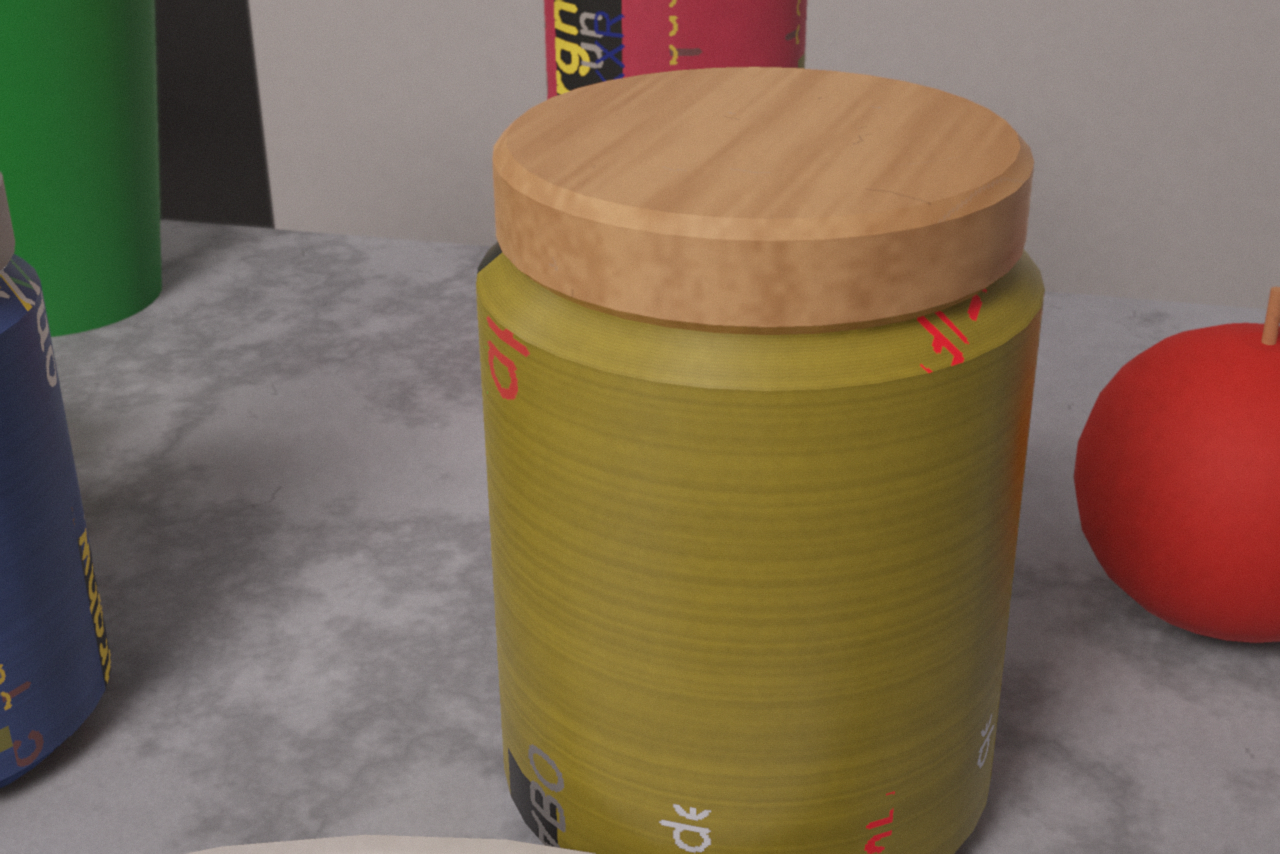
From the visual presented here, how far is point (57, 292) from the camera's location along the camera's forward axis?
0.43 metres

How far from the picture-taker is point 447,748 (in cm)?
28.2

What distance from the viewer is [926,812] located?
0.24m

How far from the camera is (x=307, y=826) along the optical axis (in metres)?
0.26

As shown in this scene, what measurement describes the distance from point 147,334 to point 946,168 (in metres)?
0.29

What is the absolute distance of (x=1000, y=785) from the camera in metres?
0.27

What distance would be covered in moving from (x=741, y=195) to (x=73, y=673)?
0.484 feet

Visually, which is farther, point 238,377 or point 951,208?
point 238,377

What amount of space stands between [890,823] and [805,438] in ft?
0.22

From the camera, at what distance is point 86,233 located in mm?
430

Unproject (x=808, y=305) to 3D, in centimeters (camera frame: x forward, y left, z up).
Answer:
(19.6, -2.0, 1.5)

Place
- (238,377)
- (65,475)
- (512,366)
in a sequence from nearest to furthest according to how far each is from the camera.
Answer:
(512,366) < (65,475) < (238,377)

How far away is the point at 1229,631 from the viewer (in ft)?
0.96

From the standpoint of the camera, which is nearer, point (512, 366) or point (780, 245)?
point (780, 245)

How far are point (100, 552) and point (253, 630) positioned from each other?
0.05 metres

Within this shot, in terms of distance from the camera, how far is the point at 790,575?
210mm

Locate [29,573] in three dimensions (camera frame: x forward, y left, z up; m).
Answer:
(0.260, 0.097, -0.023)

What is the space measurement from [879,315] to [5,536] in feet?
0.47

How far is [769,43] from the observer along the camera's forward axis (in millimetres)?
393

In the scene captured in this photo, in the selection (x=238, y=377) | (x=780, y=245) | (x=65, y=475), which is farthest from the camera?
(x=238, y=377)

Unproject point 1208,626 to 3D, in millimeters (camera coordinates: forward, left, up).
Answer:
(293, -102, -36)

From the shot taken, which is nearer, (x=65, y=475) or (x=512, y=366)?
(x=512, y=366)

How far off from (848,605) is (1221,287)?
0.62m
